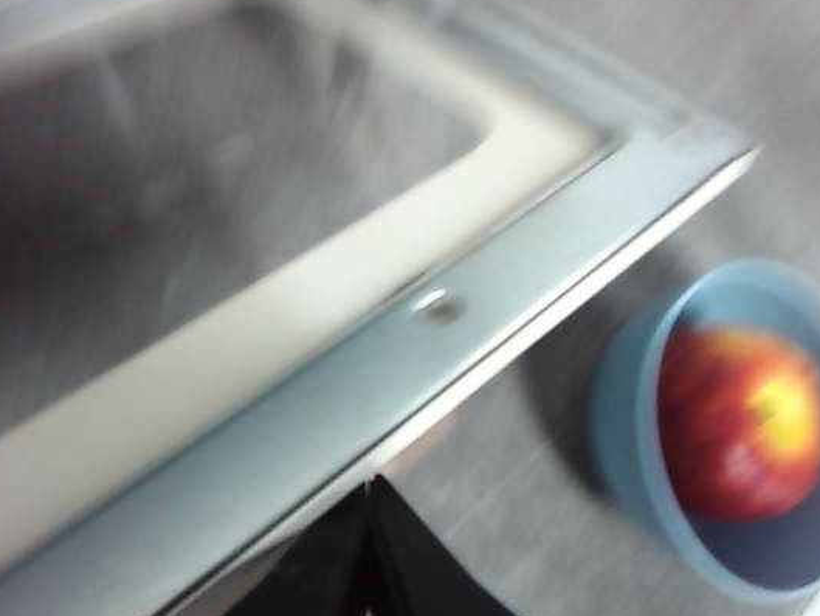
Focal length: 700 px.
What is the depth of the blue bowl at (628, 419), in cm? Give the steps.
Real size ≈ 11.5 cm
Edge pixels: (721, 266), (721, 590)
Size in pixels = 590 − 266 = 324 px
Depth = focal length × real size ÷ size in pixels = 700 × 11.5 ÷ 324 = 24.8 cm
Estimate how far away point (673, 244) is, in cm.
33.7
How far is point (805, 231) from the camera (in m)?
0.377
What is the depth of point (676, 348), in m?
0.269
